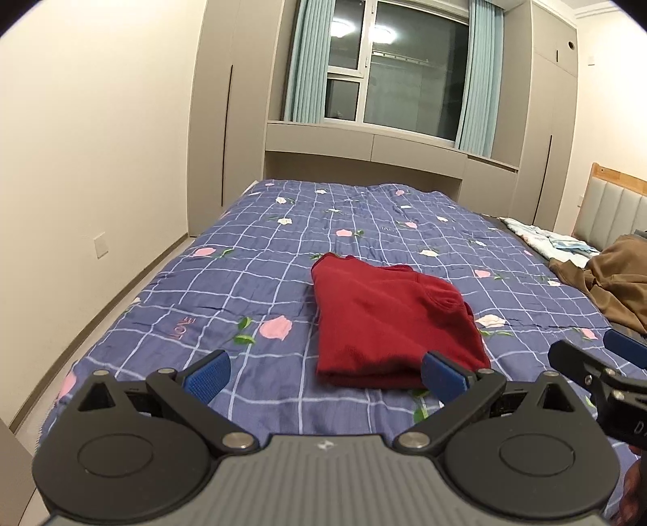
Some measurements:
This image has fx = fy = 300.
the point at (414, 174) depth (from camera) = 2.0 metres.
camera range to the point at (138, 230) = 1.4 metres.
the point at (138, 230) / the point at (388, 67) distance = 2.4 metres.
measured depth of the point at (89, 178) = 0.9 metres.
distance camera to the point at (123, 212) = 1.2 metres.
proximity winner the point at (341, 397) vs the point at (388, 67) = The point at (341, 397).
